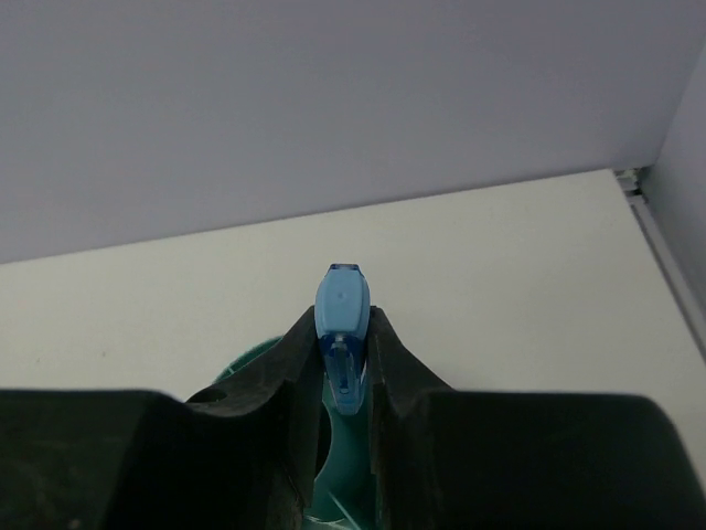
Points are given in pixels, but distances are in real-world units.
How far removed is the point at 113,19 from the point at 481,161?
1.073 feet

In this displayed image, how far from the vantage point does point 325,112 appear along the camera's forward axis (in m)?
0.376

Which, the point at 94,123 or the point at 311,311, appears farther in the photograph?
the point at 94,123

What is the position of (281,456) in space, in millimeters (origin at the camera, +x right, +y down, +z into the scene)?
(-12, 30, 66)

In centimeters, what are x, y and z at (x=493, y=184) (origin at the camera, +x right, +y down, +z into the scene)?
(13.6, -8.0, 44.9)

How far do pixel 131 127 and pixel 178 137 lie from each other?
1.58 inches

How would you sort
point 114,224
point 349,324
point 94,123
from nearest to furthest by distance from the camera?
point 349,324, point 94,123, point 114,224

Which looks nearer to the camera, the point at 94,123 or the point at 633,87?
the point at 633,87

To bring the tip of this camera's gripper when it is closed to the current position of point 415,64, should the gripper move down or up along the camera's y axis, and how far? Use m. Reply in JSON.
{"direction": "up", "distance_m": 0.175}

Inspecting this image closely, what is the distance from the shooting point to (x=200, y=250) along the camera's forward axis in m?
0.490

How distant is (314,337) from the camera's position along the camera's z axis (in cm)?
11.5

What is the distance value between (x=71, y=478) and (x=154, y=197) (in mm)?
485

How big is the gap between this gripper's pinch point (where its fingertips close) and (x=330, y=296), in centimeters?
3.0

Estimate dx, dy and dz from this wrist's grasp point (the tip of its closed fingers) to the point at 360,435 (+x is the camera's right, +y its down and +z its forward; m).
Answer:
(0.004, 0.076, 0.088)

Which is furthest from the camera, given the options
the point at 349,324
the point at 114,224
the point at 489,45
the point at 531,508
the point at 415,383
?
the point at 114,224

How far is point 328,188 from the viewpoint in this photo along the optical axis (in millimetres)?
452

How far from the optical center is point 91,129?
392mm

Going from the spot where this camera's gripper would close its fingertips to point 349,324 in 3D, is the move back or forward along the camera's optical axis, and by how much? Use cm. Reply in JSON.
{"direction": "back", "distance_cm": 3.4}

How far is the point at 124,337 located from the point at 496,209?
0.400 m

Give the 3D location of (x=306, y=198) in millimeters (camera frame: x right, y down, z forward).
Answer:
(-61, -68, 464)

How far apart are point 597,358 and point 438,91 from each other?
246 millimetres

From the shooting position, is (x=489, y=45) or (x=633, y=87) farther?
(x=633, y=87)

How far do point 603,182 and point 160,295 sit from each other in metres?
0.468

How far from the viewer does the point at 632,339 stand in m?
0.327

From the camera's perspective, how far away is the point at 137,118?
38.1 centimetres

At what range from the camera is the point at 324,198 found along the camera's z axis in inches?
18.28

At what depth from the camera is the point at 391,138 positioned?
399 millimetres
